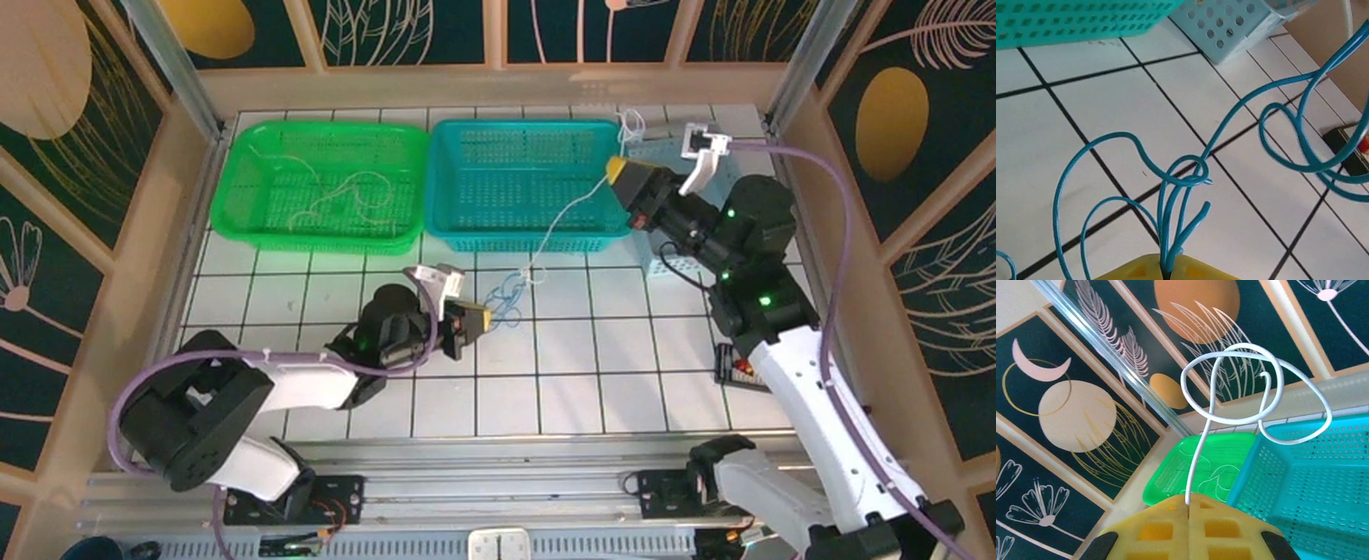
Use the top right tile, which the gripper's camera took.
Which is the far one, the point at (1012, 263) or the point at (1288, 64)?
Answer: the point at (1288, 64)
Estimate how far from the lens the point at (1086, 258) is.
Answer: 17.4 cm
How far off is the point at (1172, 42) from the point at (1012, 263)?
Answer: 26.8 cm
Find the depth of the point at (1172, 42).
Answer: 35.5 cm
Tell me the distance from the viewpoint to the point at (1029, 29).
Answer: 20.7 cm
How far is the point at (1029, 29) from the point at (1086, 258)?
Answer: 14.4 cm
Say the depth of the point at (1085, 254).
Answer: 17.5 cm
